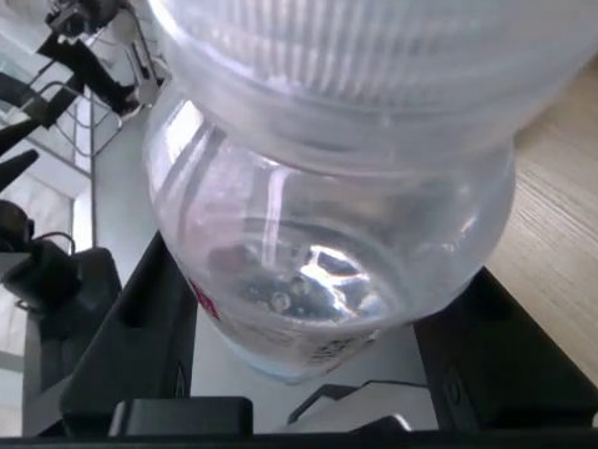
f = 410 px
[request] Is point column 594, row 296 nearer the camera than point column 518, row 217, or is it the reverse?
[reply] Closer: point column 594, row 296
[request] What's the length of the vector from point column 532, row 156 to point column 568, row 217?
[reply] About 0.084 m apart.
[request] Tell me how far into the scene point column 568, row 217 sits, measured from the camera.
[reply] It's about 0.410 m away.
